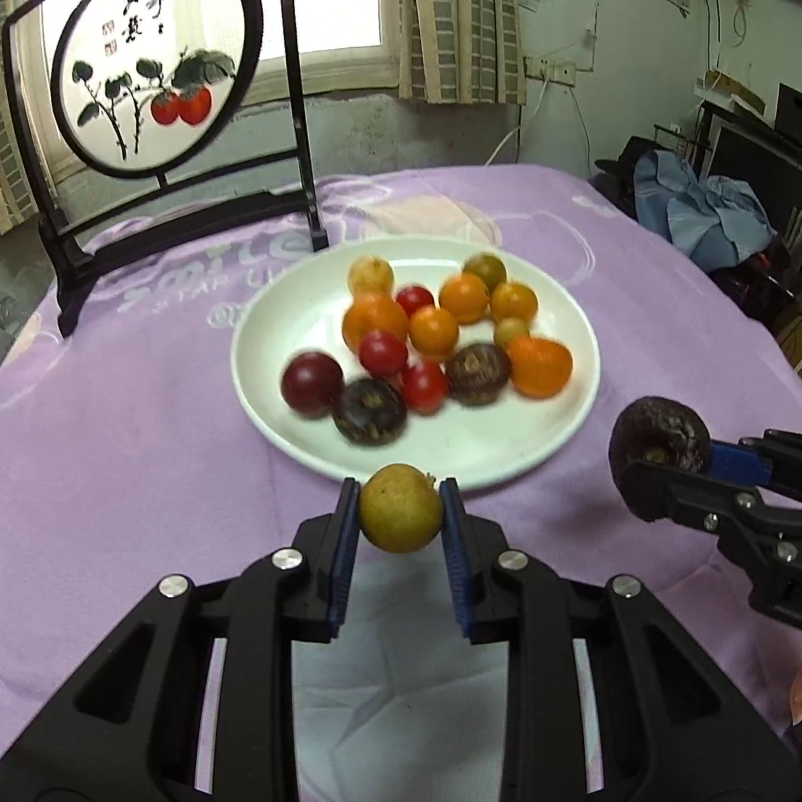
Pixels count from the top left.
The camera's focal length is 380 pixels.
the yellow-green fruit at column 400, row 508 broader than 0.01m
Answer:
yes
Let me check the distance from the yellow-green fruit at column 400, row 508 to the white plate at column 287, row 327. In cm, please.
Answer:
21.4
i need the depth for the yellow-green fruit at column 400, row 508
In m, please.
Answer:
0.105
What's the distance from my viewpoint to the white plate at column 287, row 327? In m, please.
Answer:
0.283
